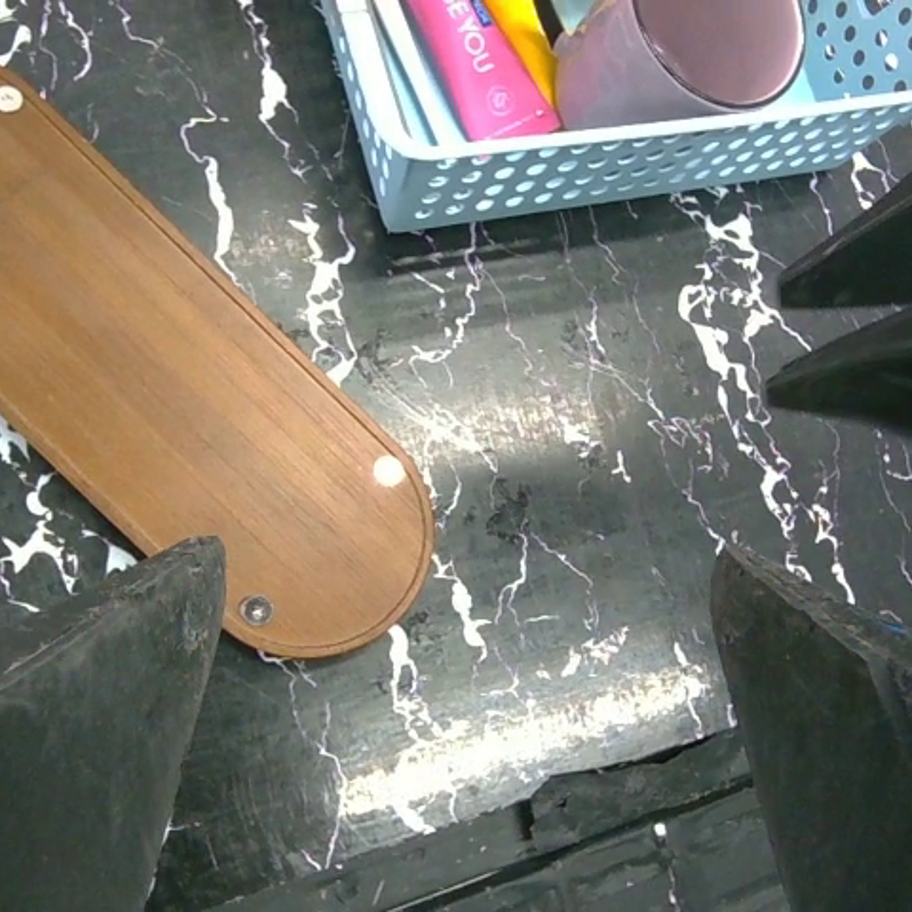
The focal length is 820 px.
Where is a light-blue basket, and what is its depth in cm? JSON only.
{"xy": [886, 56], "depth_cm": 42.0}
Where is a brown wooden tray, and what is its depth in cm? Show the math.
Pixel: (2, 238)
Edge pixels: (24, 436), (200, 254)
Span in pixels = sqrt((200 - 24)^2 + (436 - 254)^2) = 253 px
Actual span: about 9.9 cm
Depth = focal length * actual span / span in pixels = 820 * 9.9 / 253 = 32.1 cm
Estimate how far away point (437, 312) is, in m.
0.39
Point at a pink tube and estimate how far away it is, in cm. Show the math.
Pixel: (500, 105)
Edge pixels: (443, 83), (511, 49)
Span in pixels = sqrt((511 - 443)^2 + (83 - 49)^2) = 76 px
Actual span: about 3.8 cm
Depth = focal length * actual span / span in pixels = 820 * 3.8 / 76 = 41.0 cm
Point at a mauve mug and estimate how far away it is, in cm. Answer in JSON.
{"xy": [662, 57], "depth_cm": 33.7}
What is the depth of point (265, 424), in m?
0.33
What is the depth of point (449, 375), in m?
0.38
